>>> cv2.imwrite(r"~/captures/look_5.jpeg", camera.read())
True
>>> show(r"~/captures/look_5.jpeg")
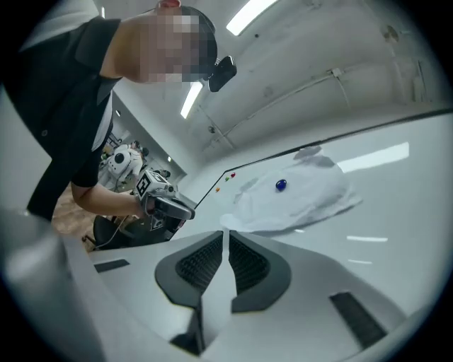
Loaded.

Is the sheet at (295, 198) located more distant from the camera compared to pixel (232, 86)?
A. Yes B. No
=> B
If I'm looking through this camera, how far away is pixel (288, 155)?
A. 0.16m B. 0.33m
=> B
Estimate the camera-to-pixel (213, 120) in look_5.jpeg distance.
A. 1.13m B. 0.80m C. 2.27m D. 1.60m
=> C
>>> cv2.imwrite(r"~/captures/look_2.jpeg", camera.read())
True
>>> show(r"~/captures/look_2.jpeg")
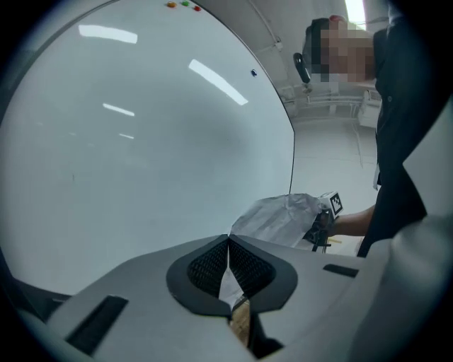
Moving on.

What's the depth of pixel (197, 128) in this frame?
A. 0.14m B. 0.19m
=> B
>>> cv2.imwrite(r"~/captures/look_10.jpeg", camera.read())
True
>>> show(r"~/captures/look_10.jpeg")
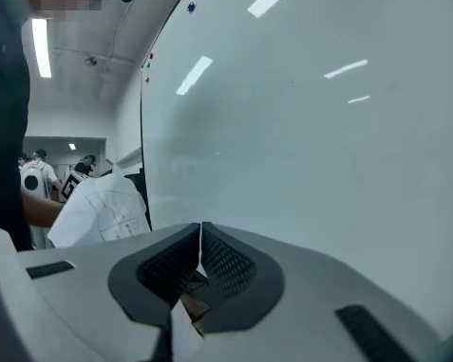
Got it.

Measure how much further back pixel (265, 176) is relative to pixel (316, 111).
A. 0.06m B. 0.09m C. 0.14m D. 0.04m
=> A
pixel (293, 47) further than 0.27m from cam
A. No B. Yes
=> A
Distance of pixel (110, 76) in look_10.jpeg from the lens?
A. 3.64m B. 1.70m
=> B
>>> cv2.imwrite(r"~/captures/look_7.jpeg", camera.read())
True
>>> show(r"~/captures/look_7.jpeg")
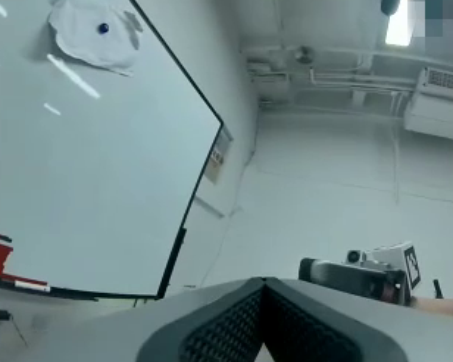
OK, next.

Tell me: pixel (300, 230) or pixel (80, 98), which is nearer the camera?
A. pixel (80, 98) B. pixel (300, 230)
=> A
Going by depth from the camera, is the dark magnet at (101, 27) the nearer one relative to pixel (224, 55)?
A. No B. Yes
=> B
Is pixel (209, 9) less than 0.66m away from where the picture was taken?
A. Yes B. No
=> B
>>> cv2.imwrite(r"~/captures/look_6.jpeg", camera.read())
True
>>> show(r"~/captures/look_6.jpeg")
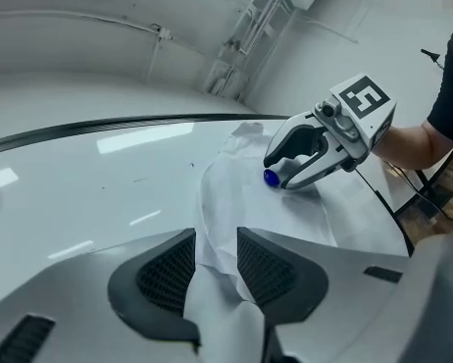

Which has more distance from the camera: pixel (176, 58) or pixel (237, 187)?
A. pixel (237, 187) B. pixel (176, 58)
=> B
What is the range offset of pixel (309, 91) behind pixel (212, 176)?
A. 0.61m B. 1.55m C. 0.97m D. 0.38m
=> B
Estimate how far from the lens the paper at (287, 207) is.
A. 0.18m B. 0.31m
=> A
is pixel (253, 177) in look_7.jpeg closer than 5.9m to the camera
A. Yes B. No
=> A
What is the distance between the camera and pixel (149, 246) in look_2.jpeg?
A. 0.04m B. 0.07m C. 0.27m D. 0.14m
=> D
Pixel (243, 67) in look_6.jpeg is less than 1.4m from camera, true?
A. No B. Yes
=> A
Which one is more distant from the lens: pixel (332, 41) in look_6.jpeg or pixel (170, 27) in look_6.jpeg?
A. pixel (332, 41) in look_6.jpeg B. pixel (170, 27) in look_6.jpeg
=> A
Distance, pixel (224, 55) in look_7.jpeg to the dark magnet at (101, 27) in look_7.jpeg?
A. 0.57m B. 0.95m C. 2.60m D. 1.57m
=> D
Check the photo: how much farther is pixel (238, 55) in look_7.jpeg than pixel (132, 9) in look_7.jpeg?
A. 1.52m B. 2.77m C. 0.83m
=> A
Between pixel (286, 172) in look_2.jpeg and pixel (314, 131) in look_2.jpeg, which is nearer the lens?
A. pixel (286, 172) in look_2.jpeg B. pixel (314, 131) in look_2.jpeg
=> A
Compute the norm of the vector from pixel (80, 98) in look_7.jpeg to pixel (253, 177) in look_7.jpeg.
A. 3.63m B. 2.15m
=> B
